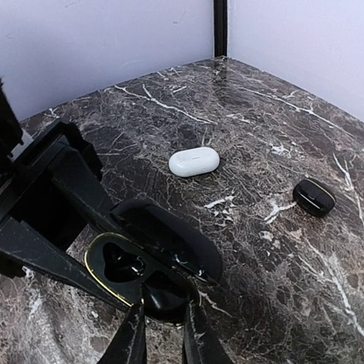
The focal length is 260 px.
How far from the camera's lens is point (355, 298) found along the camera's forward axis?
207 mm

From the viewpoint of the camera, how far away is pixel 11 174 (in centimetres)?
12.3

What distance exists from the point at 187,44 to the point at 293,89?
1.089ft

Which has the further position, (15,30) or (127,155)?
(15,30)

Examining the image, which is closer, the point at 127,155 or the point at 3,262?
the point at 3,262

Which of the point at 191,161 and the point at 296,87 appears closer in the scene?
the point at 191,161

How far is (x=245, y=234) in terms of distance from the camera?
27.2 centimetres

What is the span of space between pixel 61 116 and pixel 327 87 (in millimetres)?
583

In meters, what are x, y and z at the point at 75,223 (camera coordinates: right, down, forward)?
(-0.069, 0.027, 0.158)

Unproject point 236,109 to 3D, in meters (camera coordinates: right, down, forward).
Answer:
(0.103, -0.136, 0.465)

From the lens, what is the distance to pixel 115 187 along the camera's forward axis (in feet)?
1.08

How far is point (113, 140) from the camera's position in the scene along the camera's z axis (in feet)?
1.33

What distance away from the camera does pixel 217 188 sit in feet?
1.06

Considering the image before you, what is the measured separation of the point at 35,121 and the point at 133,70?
29.2 cm

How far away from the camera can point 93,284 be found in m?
0.11

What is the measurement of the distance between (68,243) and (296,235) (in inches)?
9.10

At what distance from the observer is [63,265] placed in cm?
10.6

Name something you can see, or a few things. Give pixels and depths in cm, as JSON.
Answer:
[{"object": "closed white case", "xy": [194, 161], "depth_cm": 32.9}, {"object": "small closed black case", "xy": [314, 197], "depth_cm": 27.6}, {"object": "black earbud", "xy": [168, 292], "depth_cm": 9.5}]
